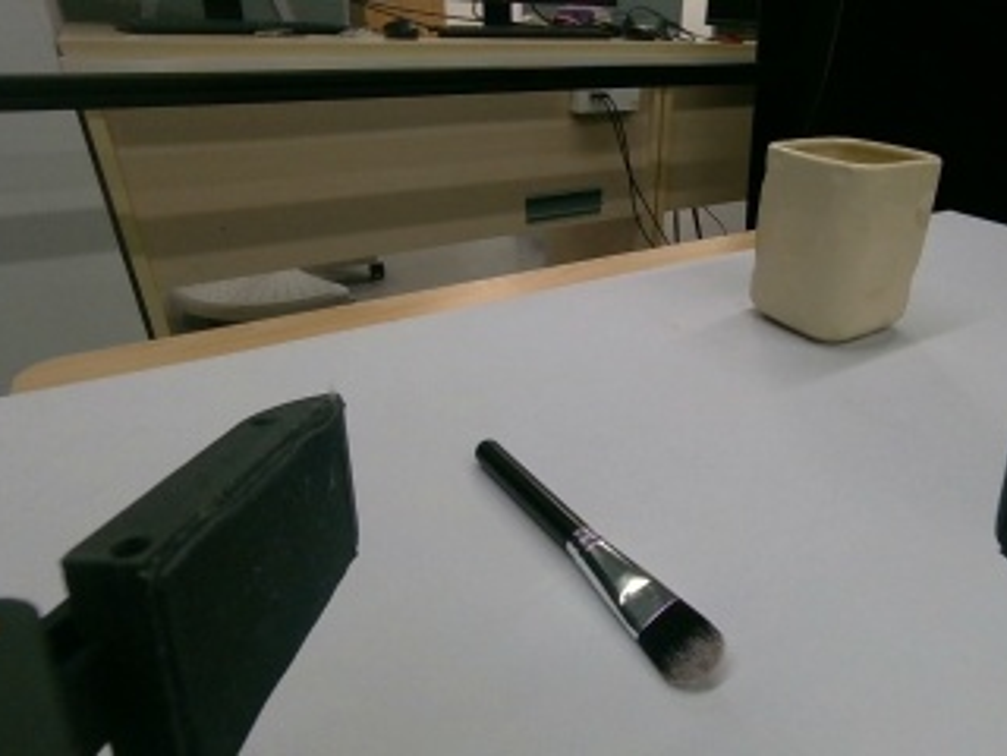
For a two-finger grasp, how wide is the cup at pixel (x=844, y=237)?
9.8 cm.
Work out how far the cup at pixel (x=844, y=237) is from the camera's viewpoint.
37.8 cm.
